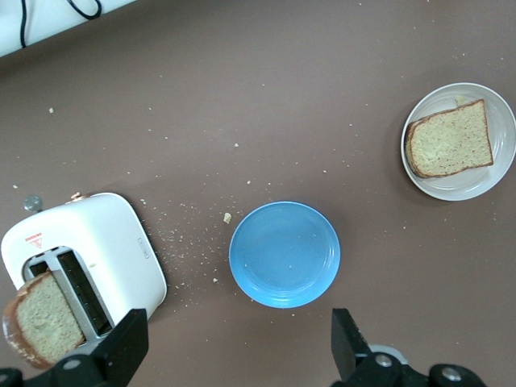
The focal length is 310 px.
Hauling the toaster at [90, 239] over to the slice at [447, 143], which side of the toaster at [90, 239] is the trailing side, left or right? left
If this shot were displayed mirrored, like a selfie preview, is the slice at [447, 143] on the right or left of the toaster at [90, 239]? left
